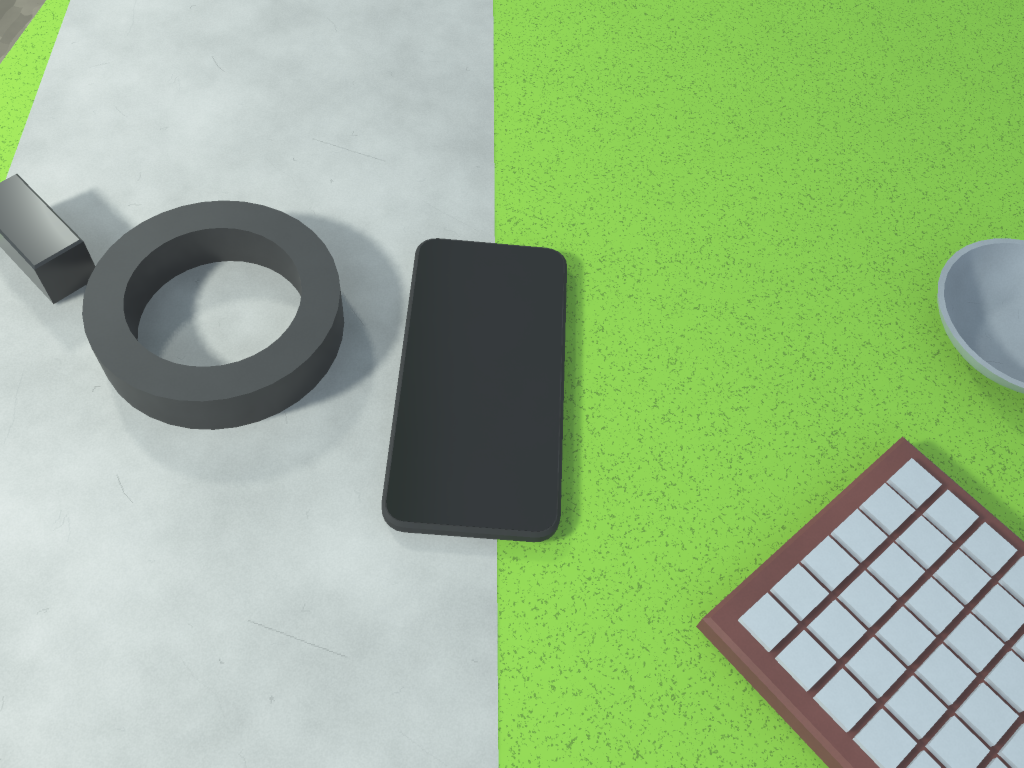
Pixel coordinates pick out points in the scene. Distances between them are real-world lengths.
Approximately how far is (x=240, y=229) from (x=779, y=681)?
11.85 inches

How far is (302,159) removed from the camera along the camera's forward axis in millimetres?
496

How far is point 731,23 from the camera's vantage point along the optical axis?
58.2 cm

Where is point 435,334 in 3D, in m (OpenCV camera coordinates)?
(-0.035, -0.023, 0.434)

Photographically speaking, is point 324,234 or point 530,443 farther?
point 324,234

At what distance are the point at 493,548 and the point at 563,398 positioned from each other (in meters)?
0.08

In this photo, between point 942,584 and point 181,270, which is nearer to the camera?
point 942,584

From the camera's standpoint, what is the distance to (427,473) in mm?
397

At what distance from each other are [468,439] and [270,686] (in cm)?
12.5

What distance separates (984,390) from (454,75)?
1.064ft

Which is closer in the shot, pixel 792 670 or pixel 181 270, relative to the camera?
pixel 792 670

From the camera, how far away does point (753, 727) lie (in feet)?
1.18

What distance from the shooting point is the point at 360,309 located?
17.65 inches

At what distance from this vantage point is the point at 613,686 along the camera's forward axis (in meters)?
0.36

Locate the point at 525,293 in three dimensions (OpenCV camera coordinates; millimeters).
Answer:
(6, -43, 450)

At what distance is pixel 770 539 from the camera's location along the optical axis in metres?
0.40

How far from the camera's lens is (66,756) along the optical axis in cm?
33.7
